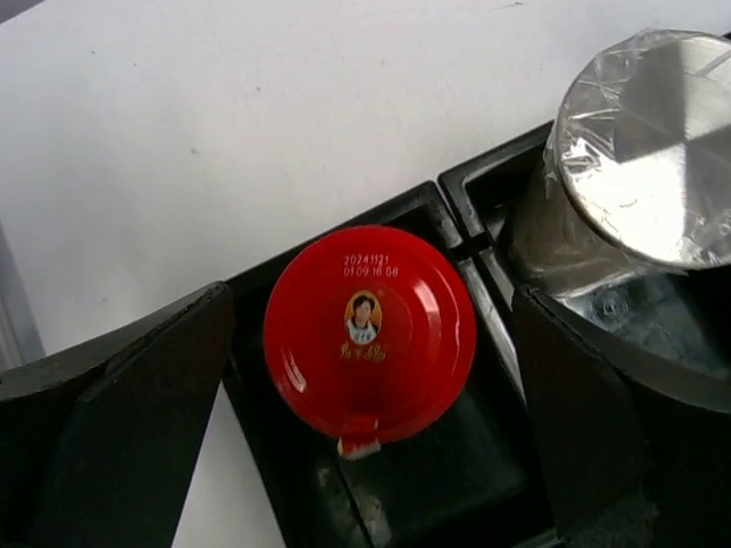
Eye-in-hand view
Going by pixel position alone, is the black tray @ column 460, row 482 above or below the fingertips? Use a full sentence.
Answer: In the shot, the black tray @ column 460, row 482 is below the fingertips.
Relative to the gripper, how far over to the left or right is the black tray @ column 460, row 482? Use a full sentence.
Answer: Laterally, the black tray @ column 460, row 482 lies away from the gripper tips by 0.042 m right.
